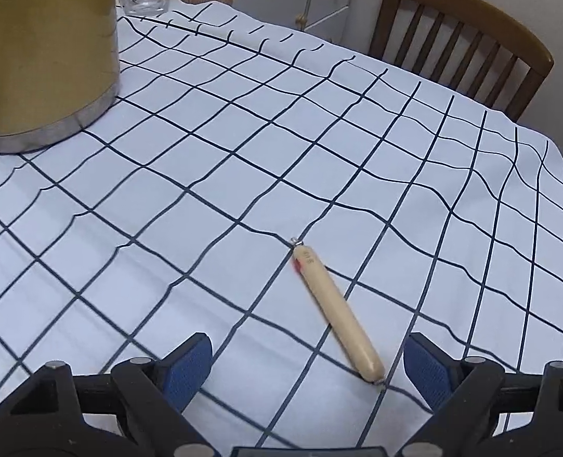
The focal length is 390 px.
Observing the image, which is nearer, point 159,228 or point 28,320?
point 28,320

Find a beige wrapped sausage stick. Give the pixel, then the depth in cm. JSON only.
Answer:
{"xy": [336, 310], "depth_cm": 18.6}

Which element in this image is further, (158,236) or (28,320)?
(158,236)

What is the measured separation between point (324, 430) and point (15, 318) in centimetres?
16.0

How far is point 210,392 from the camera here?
157 millimetres

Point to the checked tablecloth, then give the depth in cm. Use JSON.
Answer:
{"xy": [188, 191], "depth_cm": 22.9}

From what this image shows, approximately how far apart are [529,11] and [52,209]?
1008 millimetres

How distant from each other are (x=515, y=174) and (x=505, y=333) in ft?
0.534

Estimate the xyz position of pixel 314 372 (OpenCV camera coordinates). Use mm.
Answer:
(14, 66, 169)

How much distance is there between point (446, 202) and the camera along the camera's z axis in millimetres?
254

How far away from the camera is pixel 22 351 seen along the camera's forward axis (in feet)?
0.494

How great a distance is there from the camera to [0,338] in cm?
15.1

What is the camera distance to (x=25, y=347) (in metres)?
0.152

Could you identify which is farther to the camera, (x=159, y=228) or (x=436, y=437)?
(x=159, y=228)

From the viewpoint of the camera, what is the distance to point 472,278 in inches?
8.59

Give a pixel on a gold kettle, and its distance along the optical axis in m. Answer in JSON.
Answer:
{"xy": [27, 19], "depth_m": 0.176}

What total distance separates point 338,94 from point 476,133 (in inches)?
5.25

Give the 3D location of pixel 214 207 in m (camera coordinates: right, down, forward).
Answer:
(-0.039, -0.012, 0.224)

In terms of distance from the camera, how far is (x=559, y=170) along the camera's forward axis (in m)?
0.324

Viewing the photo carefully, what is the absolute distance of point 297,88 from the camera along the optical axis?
321mm
